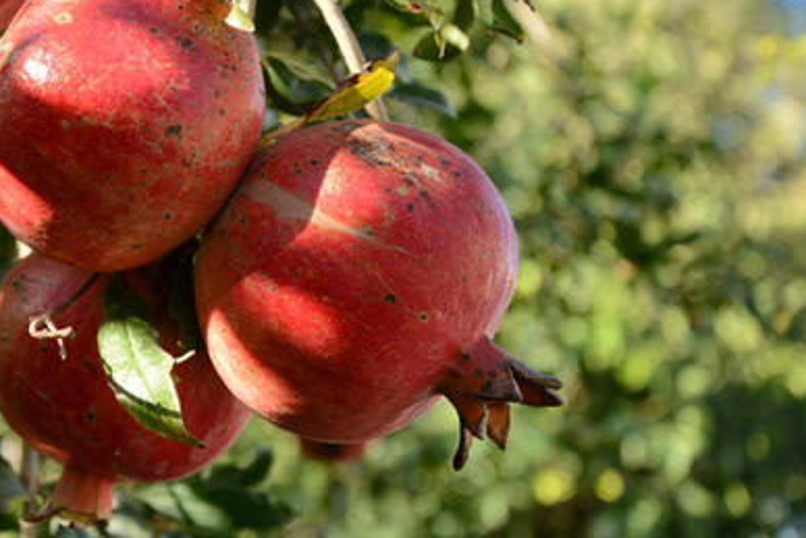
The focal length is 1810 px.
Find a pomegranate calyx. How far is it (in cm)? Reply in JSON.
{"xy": [491, 393], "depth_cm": 47.7}
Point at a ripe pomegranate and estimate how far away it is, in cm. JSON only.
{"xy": [366, 287], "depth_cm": 47.1}
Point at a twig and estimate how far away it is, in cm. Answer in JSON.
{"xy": [327, 11], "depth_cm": 51.0}
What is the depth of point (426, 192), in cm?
48.0
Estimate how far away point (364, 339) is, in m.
0.473
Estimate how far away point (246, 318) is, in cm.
48.2
